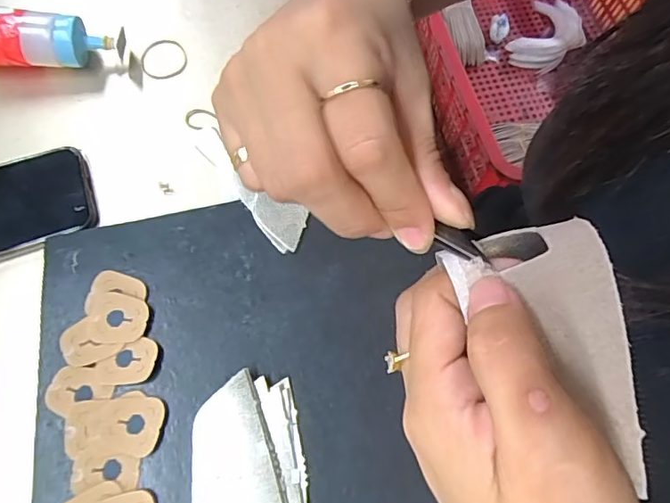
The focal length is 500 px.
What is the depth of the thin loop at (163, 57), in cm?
48.6
